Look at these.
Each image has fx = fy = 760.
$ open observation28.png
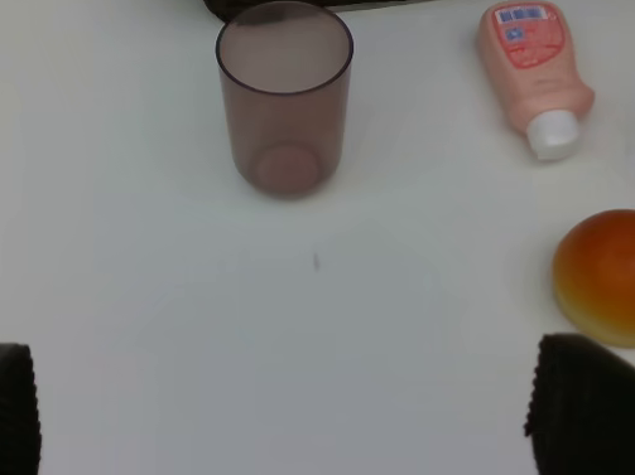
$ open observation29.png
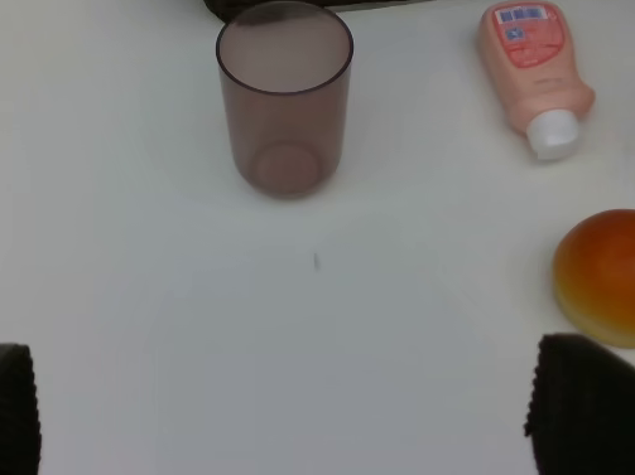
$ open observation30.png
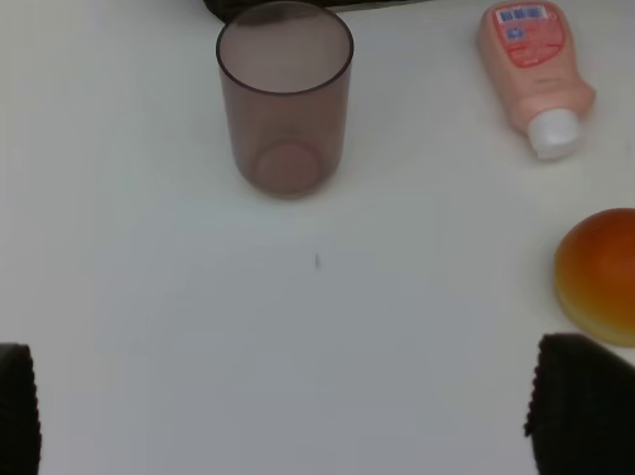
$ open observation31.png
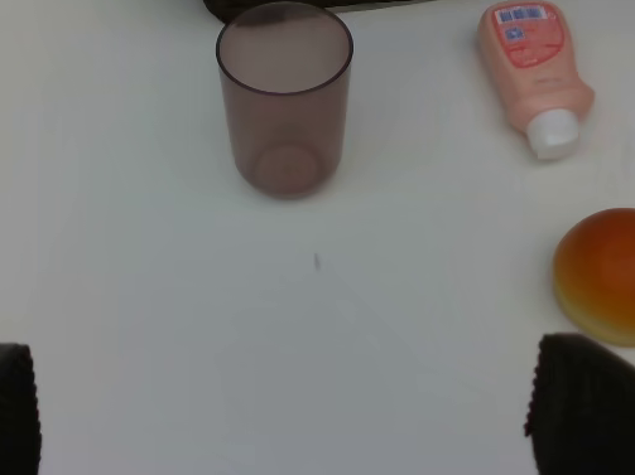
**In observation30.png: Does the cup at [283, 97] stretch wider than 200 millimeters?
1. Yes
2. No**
2

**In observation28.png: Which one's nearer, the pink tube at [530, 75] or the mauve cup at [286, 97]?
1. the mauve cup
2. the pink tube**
1

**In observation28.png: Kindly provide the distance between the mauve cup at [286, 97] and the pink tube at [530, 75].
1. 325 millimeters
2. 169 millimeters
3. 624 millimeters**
2

